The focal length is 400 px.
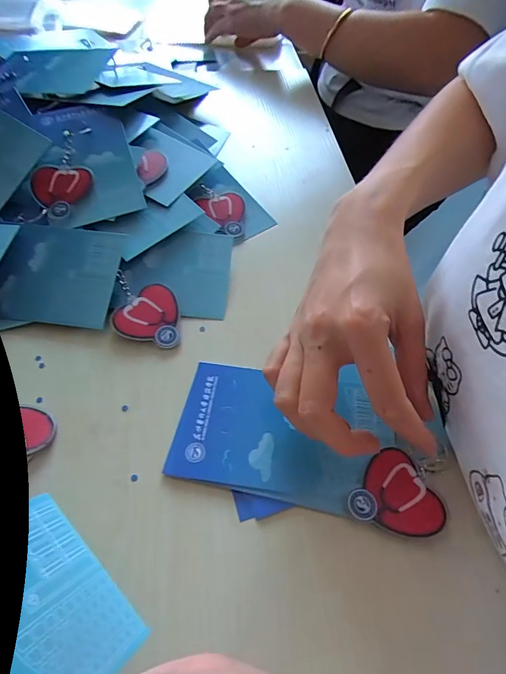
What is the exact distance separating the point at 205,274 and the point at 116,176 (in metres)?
0.12

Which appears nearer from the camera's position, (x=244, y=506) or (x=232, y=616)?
(x=232, y=616)

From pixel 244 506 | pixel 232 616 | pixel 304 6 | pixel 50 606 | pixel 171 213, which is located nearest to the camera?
pixel 50 606

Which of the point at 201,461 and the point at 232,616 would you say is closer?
the point at 232,616

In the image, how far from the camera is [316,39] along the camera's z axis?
568 mm

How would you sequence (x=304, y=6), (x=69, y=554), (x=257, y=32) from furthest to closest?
(x=257, y=32) → (x=304, y=6) → (x=69, y=554)

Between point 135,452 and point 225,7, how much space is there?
2.346 feet

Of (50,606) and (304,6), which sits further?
(304,6)

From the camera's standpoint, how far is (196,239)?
1.114ft

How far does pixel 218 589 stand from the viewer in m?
0.21

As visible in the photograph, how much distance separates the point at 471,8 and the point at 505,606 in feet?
2.07

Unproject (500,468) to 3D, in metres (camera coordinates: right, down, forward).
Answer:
(0.113, 0.060, 0.181)

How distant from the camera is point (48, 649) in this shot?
143 millimetres

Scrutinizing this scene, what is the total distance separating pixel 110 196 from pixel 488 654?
39.3cm

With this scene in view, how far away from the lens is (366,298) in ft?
0.68

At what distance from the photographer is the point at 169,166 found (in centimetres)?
36.5

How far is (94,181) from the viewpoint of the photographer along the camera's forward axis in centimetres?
34.3

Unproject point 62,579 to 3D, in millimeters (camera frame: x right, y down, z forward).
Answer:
(-79, 101, 166)

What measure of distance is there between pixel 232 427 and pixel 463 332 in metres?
0.14

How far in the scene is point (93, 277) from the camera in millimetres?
310

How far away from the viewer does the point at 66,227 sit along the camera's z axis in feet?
1.07

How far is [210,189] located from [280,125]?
1.092 feet

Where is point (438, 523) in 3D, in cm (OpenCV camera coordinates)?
(10.3, 10.4, 22.2)
